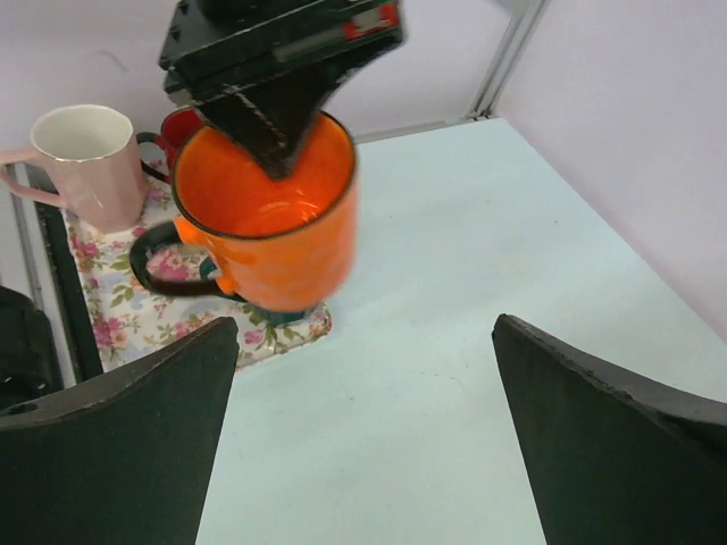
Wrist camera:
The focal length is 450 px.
The red mug near <183, 122> is the goal; which way does the orange mug near <278, 239> move relative to the camera: farther or closer?
=> farther
To get the cream mug near <84, 144> over to the orange mug near <278, 239>, would it have to go right or left in the image?
=> right
Which lateral direction increases the gripper's distance from the tray near <134, 323>?
=> right
Which way, up or down in the image, would the red mug near <183, 122> have to slide to end up at the tray near <134, 323>?
=> down
The gripper won't move. Which way, right or left in this image, does the red mug near <183, 122> have to travel to get in line with it?
=> right
Compared to the tray near <134, 323>, is the orange mug near <278, 239> down or up on screen?
=> up
With the orange mug near <278, 239> as the destination, does the tray near <134, 323> travel closer to the camera or farther from the camera?
=> closer
When the orange mug near <278, 239> is the comparison point, does the cream mug near <84, 144> sit farther from the camera or closer to it?
=> farther
